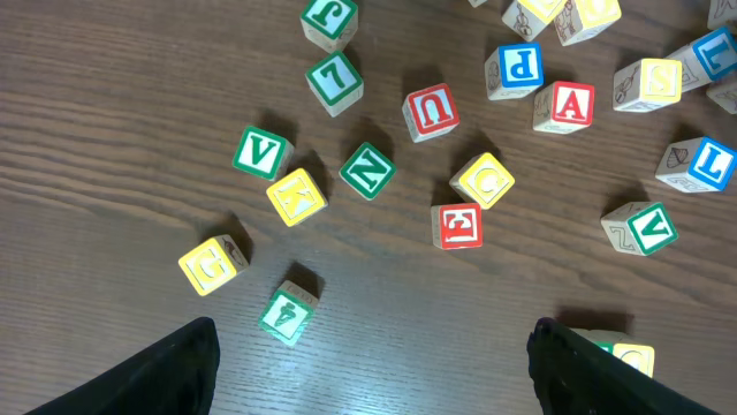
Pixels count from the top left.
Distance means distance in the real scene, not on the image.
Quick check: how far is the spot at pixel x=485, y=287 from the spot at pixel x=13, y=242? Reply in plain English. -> The distance of the spot at pixel x=485, y=287 from the spot at pixel x=13, y=242 is about 35.9 cm.
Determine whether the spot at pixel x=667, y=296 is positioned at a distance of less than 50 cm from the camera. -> yep
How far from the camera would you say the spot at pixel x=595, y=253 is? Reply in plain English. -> From the lens, the spot at pixel x=595, y=253 is about 29.2 cm away.
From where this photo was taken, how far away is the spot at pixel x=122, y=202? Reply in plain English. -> The spot at pixel x=122, y=202 is at a depth of 28.0 cm.
